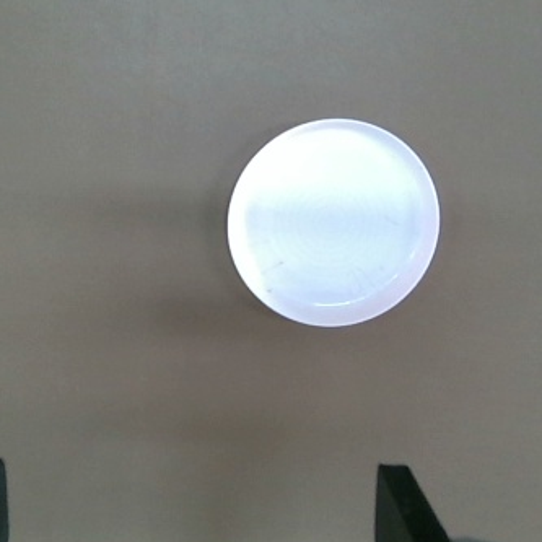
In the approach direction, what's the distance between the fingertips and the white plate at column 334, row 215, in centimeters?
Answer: ~40.7 cm.
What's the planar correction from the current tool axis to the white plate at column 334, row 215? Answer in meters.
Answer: 0.100 m right, 0.044 m up.
